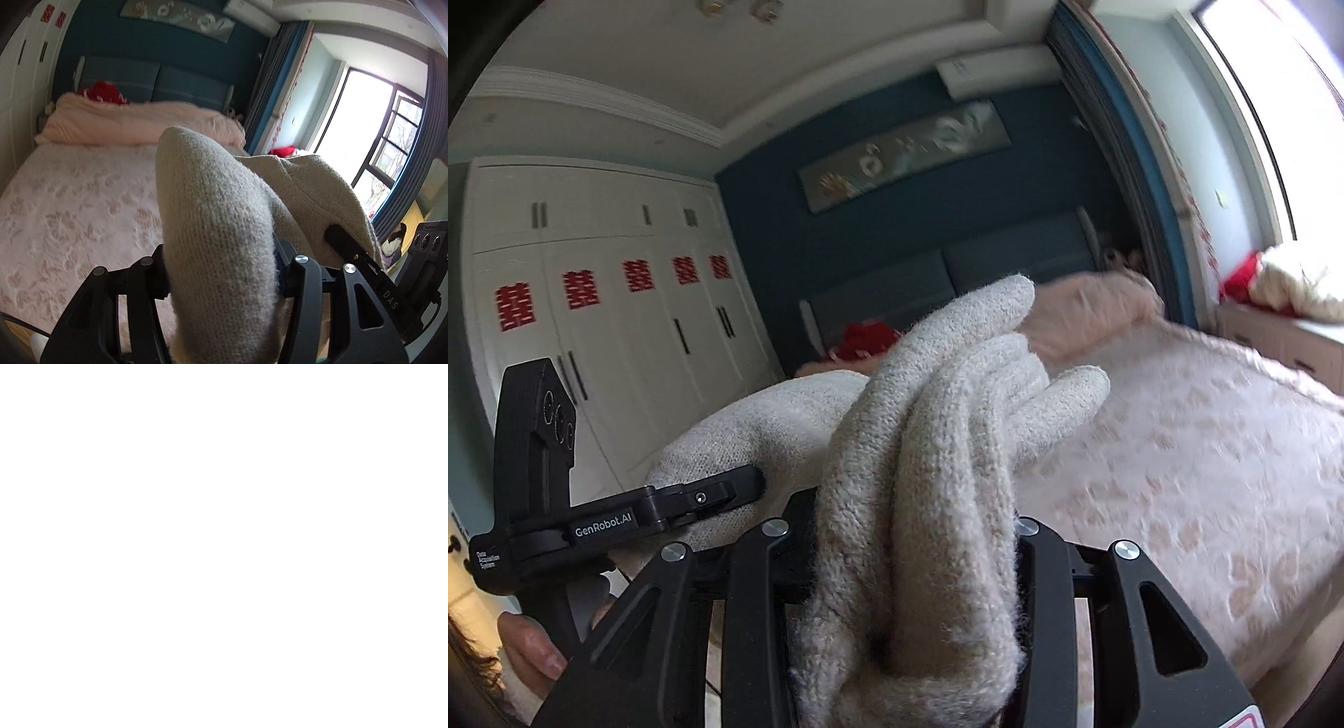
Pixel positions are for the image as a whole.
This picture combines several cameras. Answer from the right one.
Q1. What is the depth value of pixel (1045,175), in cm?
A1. 165.3 centimeters

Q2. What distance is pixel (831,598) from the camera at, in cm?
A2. 6.4 centimeters

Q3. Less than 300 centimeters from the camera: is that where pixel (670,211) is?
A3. yes

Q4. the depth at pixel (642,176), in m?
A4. 1.352 meters

